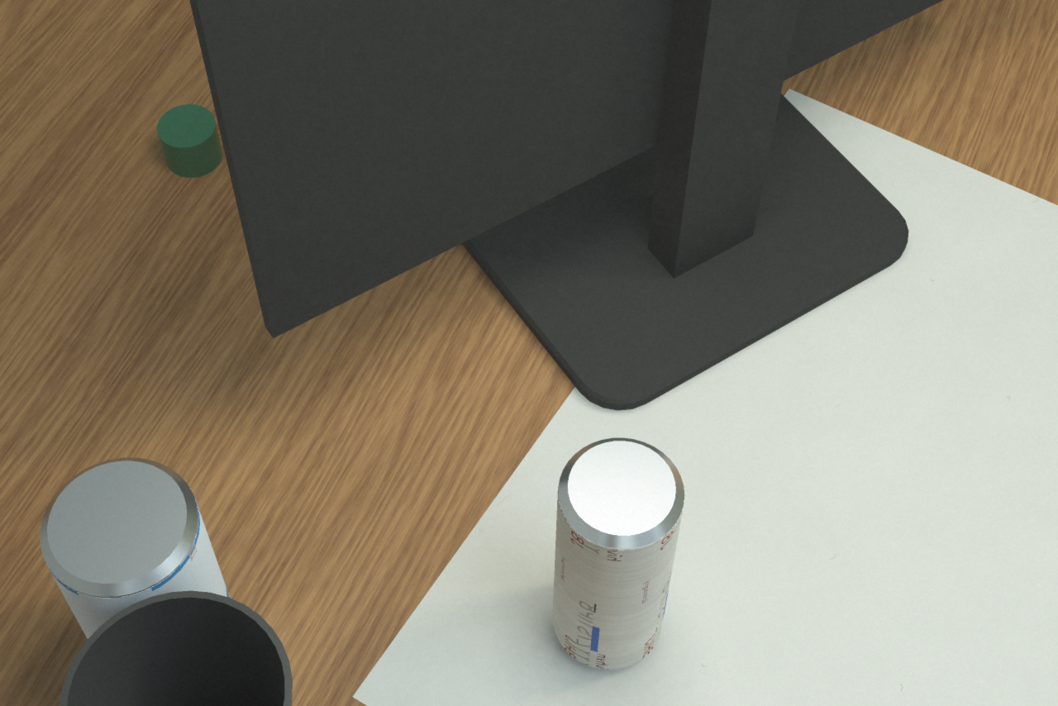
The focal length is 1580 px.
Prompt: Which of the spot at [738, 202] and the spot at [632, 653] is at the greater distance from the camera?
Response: The spot at [738, 202].

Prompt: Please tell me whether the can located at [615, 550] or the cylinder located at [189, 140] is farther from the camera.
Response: The cylinder.

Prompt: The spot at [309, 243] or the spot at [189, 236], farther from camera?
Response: The spot at [189, 236].

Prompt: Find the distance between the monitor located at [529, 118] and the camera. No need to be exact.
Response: Around 74 cm.

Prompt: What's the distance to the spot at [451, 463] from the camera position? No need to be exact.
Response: Around 82 cm.

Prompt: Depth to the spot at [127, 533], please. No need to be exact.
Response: Around 66 cm.

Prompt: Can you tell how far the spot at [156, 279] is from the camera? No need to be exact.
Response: Around 89 cm.

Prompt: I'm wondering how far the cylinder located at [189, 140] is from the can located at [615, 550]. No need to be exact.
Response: Around 40 cm.

